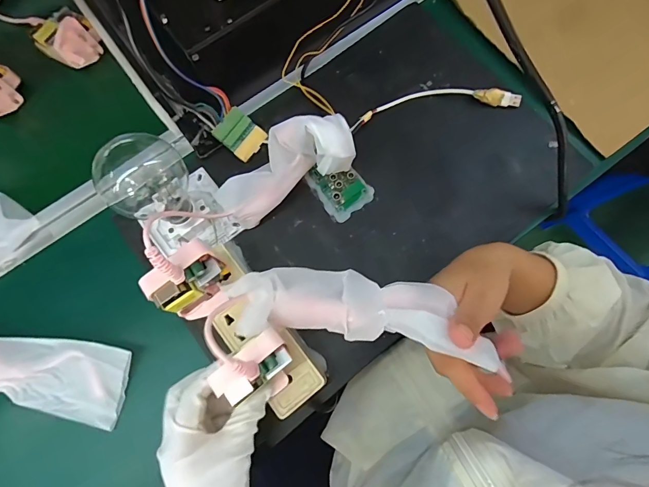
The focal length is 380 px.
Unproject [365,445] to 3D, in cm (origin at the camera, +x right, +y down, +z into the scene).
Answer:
(5.0, 24.5, 45.4)

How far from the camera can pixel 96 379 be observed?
0.372 meters

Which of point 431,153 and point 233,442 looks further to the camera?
point 431,153

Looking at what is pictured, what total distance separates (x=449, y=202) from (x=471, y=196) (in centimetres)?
2.5

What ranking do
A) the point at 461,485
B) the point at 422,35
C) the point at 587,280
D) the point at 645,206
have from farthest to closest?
1. the point at 645,206
2. the point at 422,35
3. the point at 587,280
4. the point at 461,485

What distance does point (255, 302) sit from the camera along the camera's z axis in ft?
0.919

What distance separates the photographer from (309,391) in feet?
1.101

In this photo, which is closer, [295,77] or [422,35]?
[295,77]

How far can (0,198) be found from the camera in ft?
1.409

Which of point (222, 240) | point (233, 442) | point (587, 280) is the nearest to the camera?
point (233, 442)

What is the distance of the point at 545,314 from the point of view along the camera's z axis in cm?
33.9

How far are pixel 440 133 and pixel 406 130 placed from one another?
3.9 centimetres

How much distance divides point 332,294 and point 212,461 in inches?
6.03

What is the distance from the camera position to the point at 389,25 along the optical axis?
0.457 metres

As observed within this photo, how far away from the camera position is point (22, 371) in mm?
374

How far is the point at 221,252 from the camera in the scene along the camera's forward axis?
1.213 ft

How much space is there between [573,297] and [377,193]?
212 millimetres

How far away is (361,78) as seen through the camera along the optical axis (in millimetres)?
447

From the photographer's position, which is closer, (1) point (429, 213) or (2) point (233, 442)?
(2) point (233, 442)

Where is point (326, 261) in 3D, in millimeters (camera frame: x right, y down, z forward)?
(3, 19, 397)

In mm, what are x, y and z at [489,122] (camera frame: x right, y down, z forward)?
(190, -139, 423)

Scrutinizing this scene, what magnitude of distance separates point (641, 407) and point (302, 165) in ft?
1.134

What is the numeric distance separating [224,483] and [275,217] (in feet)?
0.799
